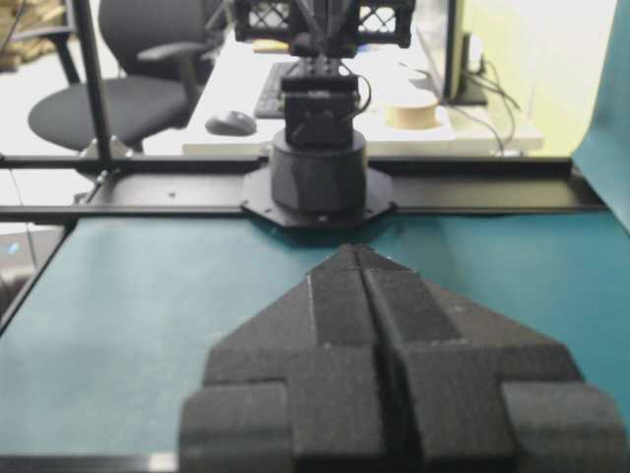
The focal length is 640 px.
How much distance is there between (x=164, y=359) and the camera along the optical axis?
0.49 metres

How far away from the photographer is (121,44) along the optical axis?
6.532ft

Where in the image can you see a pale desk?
(270, 135)

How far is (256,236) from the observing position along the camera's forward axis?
0.65 metres

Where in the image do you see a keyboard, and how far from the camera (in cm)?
(268, 91), 115.6 cm

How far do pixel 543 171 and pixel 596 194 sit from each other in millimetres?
72

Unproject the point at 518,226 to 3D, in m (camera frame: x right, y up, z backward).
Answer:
(0.211, 0.020, -0.652)

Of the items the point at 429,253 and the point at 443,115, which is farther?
the point at 443,115

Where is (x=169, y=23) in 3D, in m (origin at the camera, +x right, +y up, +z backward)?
(-0.424, 0.667, -1.919)

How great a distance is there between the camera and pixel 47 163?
2.677 feet

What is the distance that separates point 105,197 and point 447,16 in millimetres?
664

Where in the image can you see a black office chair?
(109, 94)

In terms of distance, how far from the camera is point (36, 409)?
44.4 centimetres

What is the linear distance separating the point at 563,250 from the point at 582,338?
136mm

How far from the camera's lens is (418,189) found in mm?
736

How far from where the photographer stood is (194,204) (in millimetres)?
721

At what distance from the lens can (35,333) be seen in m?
0.52

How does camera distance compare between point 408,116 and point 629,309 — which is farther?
point 408,116

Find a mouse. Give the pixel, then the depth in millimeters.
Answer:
(233, 122), 985 millimeters

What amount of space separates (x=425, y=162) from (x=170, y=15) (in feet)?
4.56

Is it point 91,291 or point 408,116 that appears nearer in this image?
point 91,291
